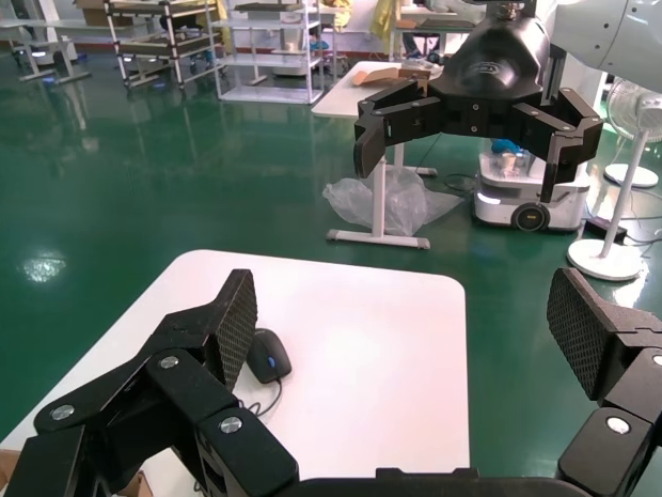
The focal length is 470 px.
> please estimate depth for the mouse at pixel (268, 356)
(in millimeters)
646 millimeters
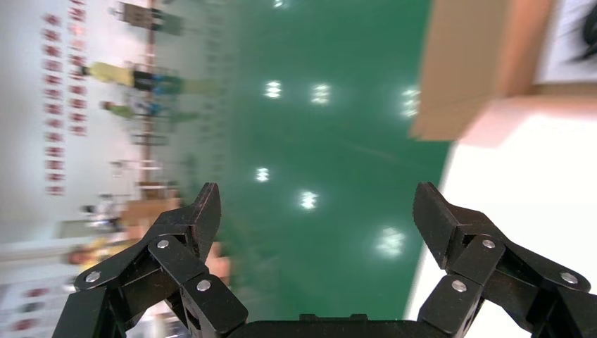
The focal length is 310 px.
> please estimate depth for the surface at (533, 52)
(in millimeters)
285 millimeters
